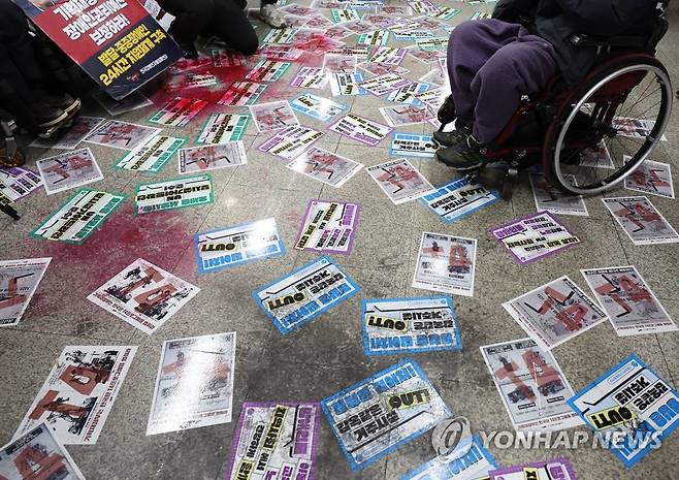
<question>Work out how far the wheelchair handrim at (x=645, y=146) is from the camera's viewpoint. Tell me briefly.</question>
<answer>The range from the camera to the wheelchair handrim at (x=645, y=146) is 75.8 in.</answer>
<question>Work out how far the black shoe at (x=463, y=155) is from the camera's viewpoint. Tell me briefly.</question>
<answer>The range from the camera to the black shoe at (x=463, y=155) is 76.0 in.</answer>
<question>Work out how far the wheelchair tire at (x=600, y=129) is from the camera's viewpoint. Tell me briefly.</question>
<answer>The range from the camera to the wheelchair tire at (x=600, y=129) is 74.3 in.</answer>
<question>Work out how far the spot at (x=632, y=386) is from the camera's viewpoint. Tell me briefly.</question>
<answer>The range from the camera to the spot at (x=632, y=386) is 56.0 in.</answer>
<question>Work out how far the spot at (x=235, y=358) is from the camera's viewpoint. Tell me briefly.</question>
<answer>The range from the camera to the spot at (x=235, y=358) is 58.8 in.</answer>
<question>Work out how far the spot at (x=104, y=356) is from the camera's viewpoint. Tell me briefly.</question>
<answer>The range from the camera to the spot at (x=104, y=356) is 59.1 in.</answer>
